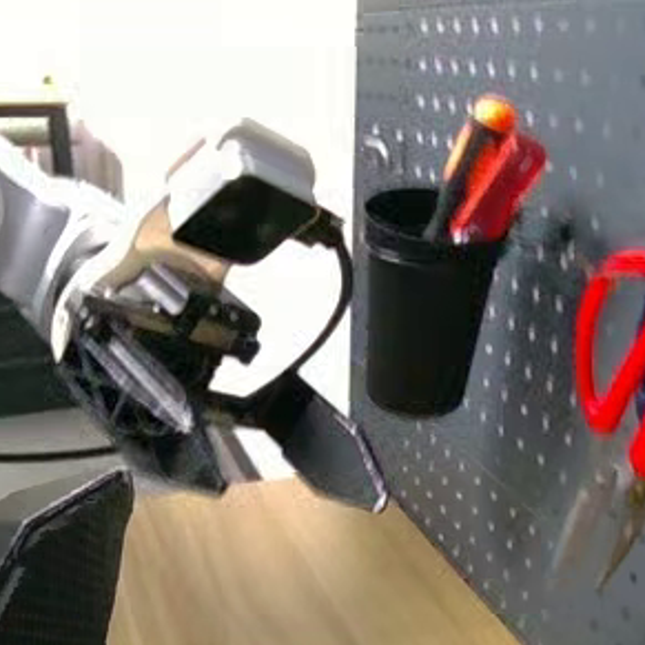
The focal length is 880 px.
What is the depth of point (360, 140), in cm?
69.3
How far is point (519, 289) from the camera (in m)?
0.50
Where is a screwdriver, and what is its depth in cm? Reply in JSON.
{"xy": [488, 125], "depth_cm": 42.0}
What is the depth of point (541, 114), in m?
0.45
